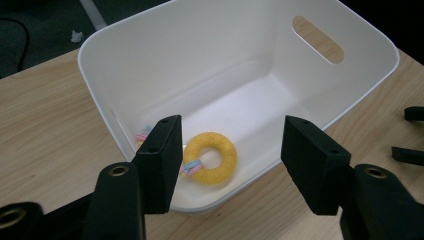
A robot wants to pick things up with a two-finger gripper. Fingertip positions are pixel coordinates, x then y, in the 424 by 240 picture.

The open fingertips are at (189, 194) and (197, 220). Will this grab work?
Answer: No

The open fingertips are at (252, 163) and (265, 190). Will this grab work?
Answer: Yes

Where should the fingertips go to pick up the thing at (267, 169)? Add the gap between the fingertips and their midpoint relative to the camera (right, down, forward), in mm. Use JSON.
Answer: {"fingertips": [[248, 149], [249, 220]], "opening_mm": 55, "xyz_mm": [29, 49, 169]}

